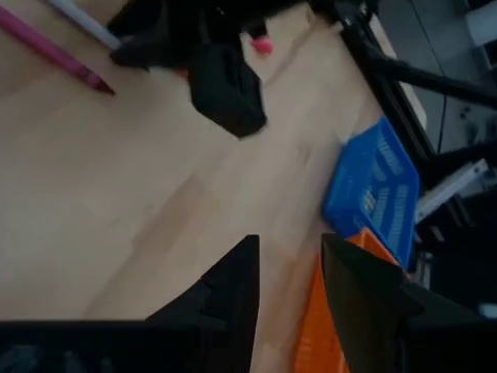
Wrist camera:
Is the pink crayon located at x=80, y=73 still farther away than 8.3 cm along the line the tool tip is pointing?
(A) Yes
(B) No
(A) Yes
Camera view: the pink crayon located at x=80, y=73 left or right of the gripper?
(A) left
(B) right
(A) left
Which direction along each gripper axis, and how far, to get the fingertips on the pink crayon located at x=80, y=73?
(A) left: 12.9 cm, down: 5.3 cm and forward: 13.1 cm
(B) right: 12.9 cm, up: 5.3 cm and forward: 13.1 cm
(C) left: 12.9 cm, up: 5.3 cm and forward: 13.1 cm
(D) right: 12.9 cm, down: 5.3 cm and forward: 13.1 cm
(C) left: 12.9 cm, up: 5.3 cm and forward: 13.1 cm
